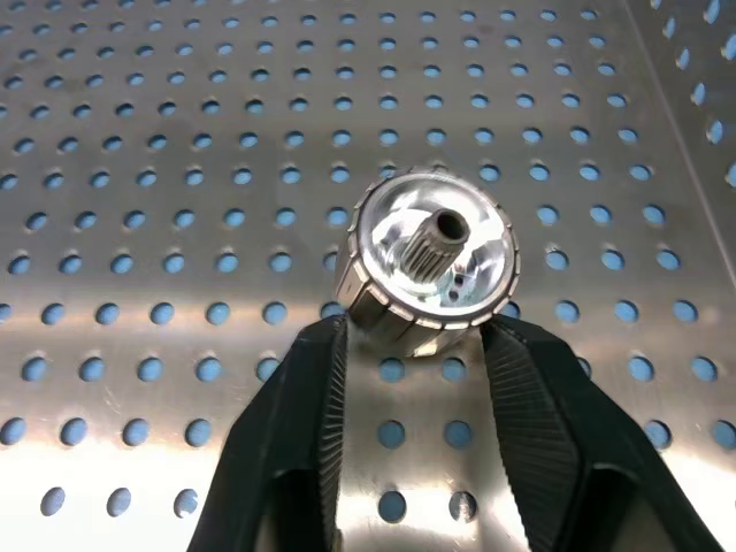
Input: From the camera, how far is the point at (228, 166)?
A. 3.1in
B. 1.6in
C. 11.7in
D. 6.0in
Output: D
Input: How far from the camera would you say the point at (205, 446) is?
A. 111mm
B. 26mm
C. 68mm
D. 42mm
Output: A
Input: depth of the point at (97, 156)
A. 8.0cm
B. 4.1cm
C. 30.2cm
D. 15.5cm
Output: D
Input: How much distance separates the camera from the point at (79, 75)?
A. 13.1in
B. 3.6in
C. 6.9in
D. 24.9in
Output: C
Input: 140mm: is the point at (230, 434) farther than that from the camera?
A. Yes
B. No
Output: B
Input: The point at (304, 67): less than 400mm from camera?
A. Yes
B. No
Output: A
